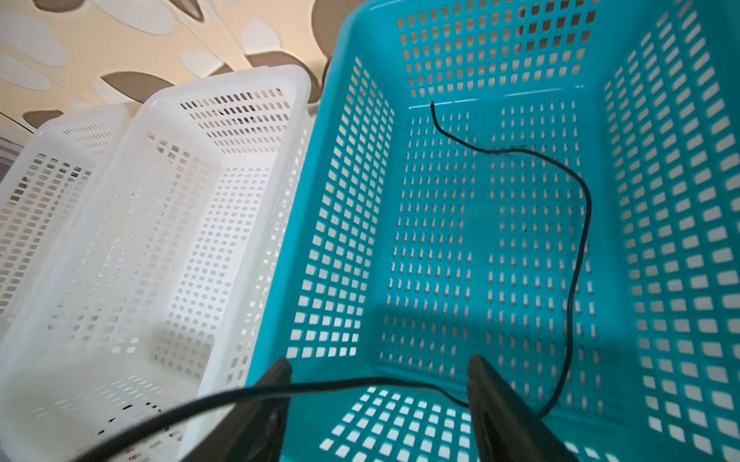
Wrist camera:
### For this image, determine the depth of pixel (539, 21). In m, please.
Roughly 0.225 m from the viewpoint.

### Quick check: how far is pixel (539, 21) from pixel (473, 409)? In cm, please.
28.4 cm

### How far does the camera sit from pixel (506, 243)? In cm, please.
Roughly 23.2 cm from the viewpoint.

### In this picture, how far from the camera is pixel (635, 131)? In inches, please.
Roughly 7.7 in from the viewpoint.

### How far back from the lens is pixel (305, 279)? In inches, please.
Roughly 7.3 in.

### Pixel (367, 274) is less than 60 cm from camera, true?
Yep.

